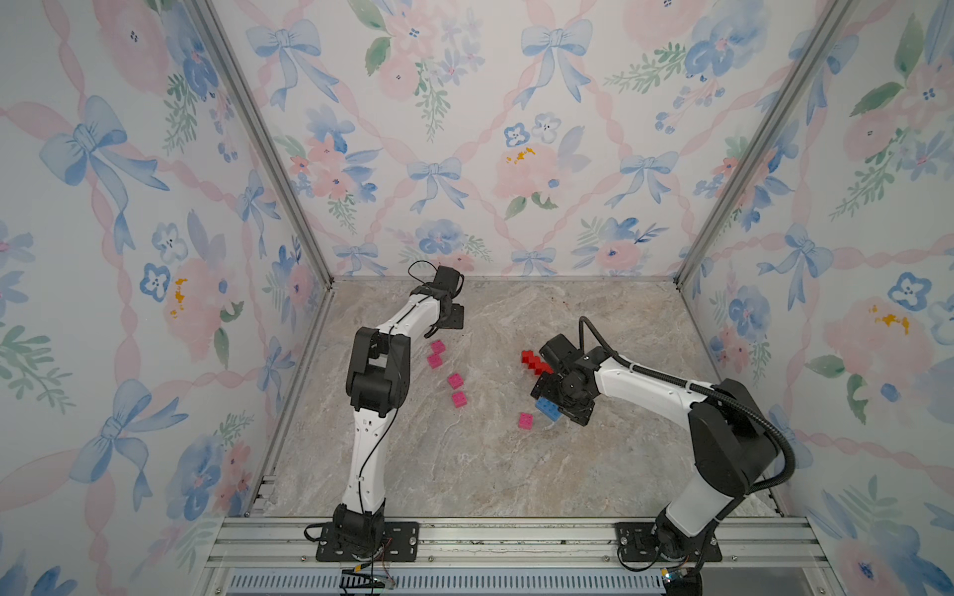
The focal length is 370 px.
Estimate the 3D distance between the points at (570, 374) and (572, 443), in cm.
29.8
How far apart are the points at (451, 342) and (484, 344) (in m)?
0.096
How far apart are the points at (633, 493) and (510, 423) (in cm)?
31.0
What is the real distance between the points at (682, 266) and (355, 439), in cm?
111.7
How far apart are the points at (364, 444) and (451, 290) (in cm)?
35.1
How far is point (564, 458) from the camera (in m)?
0.872
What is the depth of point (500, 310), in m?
1.150
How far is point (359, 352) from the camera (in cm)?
62.1
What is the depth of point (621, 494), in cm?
82.2
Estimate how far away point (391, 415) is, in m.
0.608
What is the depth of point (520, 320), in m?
1.130
